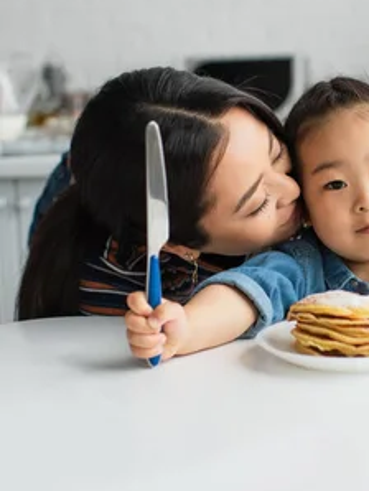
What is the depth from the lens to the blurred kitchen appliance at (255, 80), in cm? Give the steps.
Opposite edges: (188, 61), (287, 113)
Real size across the line of sight ~ 33.4 cm
Size in the image = sqrt((287 - 188)**2 + (113 - 61)**2) = 112 px
Focal length ~ 1180 px
Depth = focal length * real size / size in the image = 1180 * 33.4 / 112 = 351.9 cm
